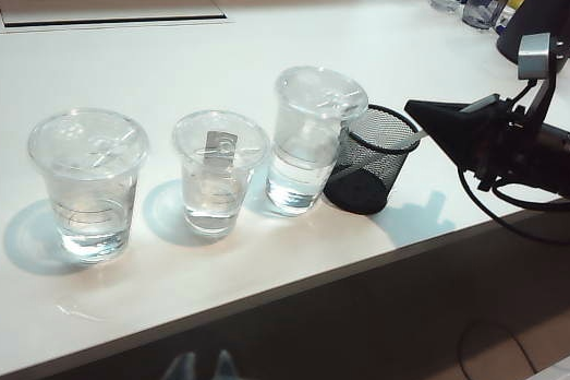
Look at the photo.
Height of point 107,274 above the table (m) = 0.000
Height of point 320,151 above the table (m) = 0.100
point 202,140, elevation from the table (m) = 0.106
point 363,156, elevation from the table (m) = 0.075
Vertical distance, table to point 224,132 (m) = 0.106
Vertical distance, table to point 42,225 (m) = 0.000
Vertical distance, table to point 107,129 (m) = 0.125
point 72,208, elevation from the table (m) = 0.077
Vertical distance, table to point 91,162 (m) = 0.121
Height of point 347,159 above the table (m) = 0.061
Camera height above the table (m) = 0.402
